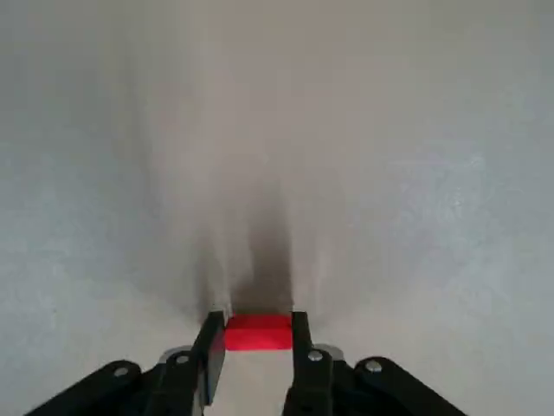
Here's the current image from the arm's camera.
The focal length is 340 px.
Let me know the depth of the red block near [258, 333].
roughly 152 millimetres
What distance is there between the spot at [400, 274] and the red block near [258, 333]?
roughly 73 millimetres
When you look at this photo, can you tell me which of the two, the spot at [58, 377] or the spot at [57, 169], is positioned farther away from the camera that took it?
the spot at [58, 377]
